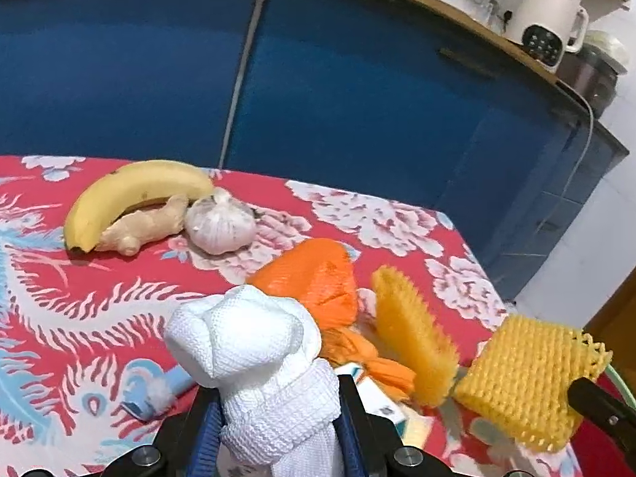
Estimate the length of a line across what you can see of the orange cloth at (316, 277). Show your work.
Real size ≈ 6.3 cm
Opposite edges: (281, 255), (357, 303)
Size in the image = √((357 − 281)² + (303 − 255)²) = 90 px
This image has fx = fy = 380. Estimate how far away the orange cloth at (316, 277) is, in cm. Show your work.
Depth = focal length × real size ÷ size in the image = 380 × 6.3 ÷ 90 = 26.6 cm
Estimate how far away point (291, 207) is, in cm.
36.7
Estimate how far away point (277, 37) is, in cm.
41.8
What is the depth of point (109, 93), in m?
0.402
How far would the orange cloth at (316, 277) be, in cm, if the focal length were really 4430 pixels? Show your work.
Depth = focal length × real size ÷ size in the image = 4430 × 6.3 ÷ 90 = 310.1 cm
